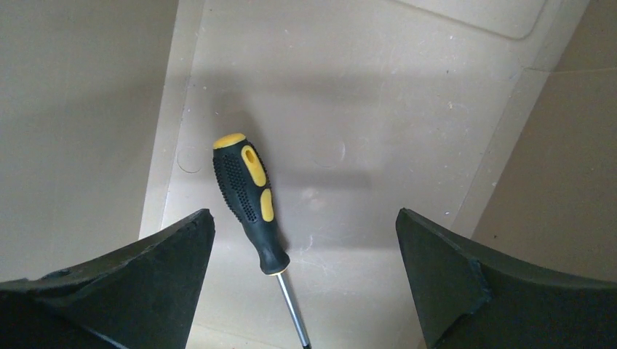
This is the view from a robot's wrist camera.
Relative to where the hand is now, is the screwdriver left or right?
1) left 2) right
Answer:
1) left
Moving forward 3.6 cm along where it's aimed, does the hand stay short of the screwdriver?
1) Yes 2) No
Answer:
2) No
